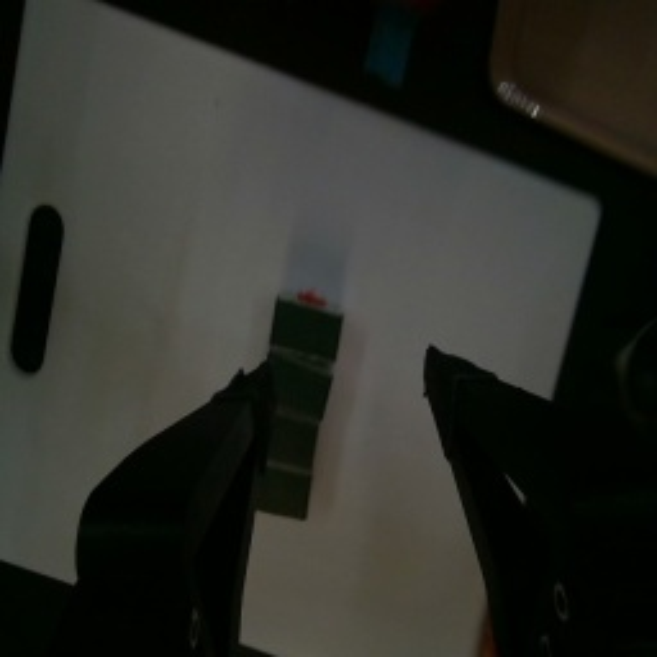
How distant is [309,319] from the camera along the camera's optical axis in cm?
27.3

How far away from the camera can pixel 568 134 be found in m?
0.279

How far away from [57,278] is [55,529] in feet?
0.471

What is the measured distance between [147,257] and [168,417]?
8.9cm

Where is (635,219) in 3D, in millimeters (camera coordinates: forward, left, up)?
(283, -217, 59)

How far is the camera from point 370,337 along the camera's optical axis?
0.955ft

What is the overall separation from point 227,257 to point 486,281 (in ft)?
0.612

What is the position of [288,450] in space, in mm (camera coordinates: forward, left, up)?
(270, 29, -61)

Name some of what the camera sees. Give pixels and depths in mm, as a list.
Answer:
- sushi roll (306, 424): 271 mm

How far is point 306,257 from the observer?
28.7 cm

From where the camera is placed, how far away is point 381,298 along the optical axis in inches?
11.38

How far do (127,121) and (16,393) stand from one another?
0.172 m

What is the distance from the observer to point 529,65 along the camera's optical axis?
27.6cm

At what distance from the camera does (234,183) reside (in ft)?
0.932

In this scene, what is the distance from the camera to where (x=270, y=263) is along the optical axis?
0.945ft
